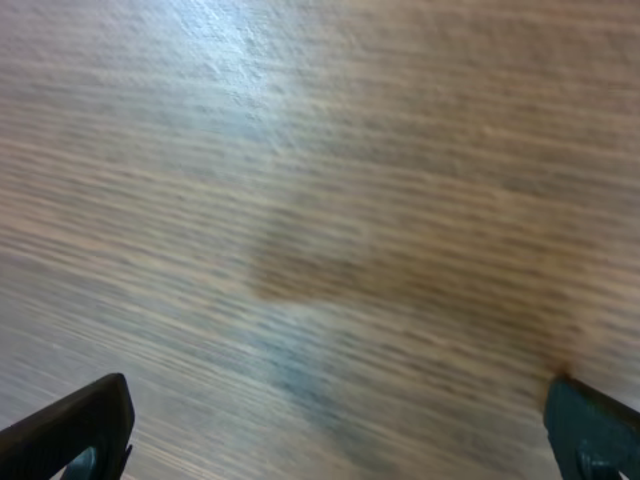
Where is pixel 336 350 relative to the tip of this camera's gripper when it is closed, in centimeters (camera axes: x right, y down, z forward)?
(-0.2, -0.6, 1.8)

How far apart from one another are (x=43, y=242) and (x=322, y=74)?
108 millimetres

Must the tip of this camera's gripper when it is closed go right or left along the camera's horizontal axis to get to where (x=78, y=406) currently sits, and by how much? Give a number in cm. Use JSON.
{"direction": "left", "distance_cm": 4.8}

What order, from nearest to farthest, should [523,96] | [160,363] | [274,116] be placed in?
[523,96] < [274,116] < [160,363]

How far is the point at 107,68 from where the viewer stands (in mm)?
114

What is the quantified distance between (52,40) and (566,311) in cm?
14.3

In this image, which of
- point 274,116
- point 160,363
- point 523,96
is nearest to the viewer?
point 523,96

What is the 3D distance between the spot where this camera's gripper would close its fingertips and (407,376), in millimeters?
20

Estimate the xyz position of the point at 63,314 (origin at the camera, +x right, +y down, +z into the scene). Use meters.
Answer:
(-0.086, 0.025, 0.151)

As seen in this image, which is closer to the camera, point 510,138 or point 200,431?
point 510,138

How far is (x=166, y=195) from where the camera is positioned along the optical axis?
0.391ft

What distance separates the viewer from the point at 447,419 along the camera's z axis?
0.349 ft

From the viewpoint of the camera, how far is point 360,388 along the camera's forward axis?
4.47 inches

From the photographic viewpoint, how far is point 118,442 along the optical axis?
0.300ft

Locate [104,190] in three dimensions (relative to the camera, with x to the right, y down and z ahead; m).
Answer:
(-0.061, -0.014, 0.127)

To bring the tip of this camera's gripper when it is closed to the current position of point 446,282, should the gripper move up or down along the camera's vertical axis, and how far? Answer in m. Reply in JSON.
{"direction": "up", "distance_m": 0.025}

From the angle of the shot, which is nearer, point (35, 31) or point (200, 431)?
point (35, 31)

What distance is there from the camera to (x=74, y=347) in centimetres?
15.4

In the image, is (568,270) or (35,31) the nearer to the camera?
(568,270)

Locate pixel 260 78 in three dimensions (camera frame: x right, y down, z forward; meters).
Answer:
(-0.013, -0.037, 0.099)

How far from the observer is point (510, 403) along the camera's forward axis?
0.324 ft

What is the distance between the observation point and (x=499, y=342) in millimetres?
95

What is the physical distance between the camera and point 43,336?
0.159m

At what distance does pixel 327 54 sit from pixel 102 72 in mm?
63

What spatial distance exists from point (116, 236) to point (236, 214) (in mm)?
43

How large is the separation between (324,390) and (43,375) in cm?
11.4
